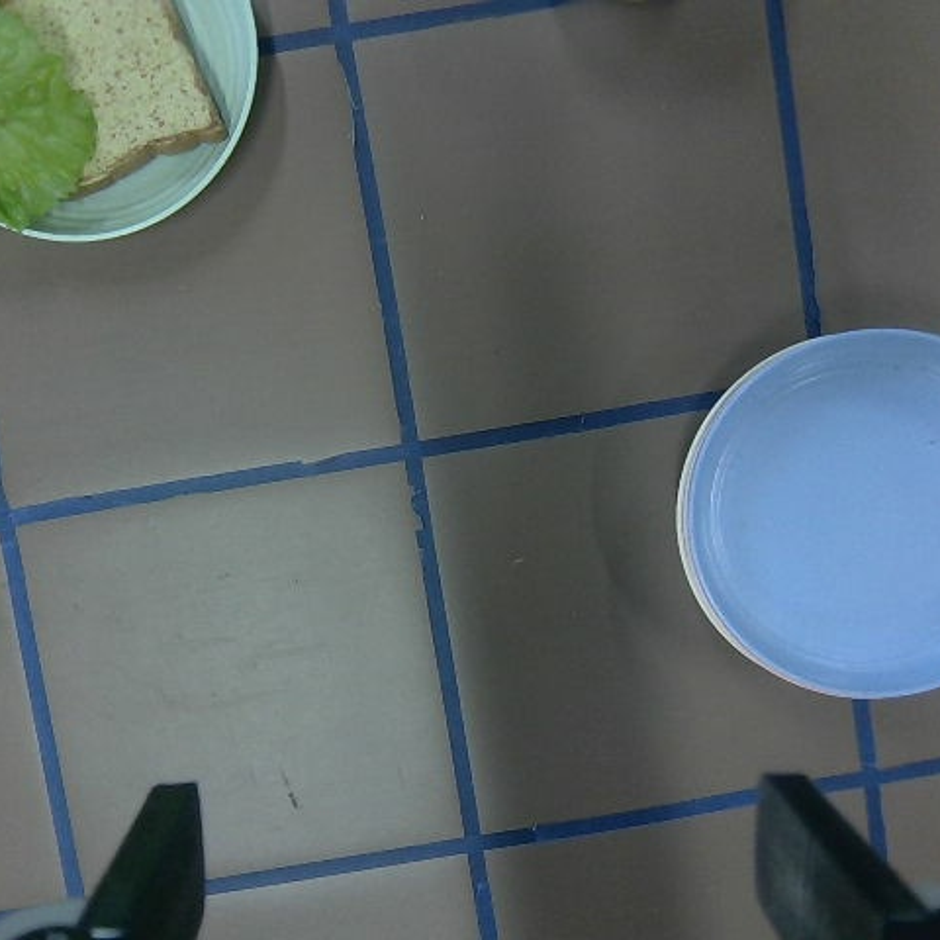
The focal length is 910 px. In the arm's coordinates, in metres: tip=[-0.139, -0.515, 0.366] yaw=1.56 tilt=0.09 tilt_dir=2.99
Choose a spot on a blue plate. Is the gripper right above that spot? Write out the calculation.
Blue plate: pixel (852, 510)
Where the gripper would land: (422, 556)
Offset right in the picture ≈ 0.252 m
Offset up in the picture ≈ 0.024 m
Picture right, in the arm's axes = (cos(yaw), sin(yaw)) = (cos(1.56), sin(1.56)) = (0.011, 1.000)
Picture up, in the arm's axes = (-sin(yaw), cos(yaw)) = (-1.000, 0.011)
Move = offset right × picture right + offset up × picture up = 0.252 × (0.011, 1.000) + 0.024 × (-1.000, 0.011) = (-0.021, 0.252) m
New position = tip + move = (-0.139, -0.515) + (-0.021, 0.252) = (-0.160, -0.263) m
Distance to move = √((-0.021)² + 0.252²) = 0.253 m
Lined up (within 0.02 m)? 0.253 ≥ 0.02, so no
